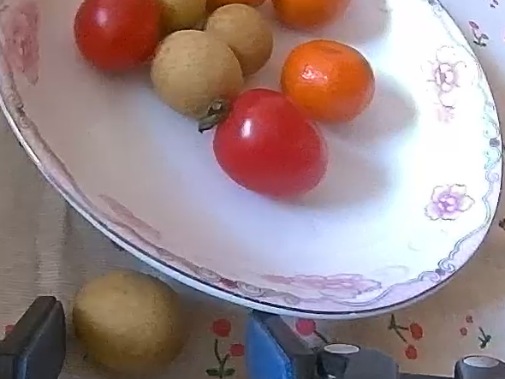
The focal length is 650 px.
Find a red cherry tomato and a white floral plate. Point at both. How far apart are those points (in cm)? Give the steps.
Red cherry tomato: pixel (117, 26), depth ≈ 19.3 cm
White floral plate: pixel (402, 208), depth ≈ 20.9 cm
Gap across the image ≈ 11.0 cm
Depth gap = 20.9 - 19.3 = 1.6 cm
Straight-line distance = √(gap across the image² + depth gap²) = √(11.0² + 1.6²) = 11.1 cm
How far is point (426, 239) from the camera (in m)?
0.192
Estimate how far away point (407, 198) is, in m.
0.212
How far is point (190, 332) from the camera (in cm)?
18.0
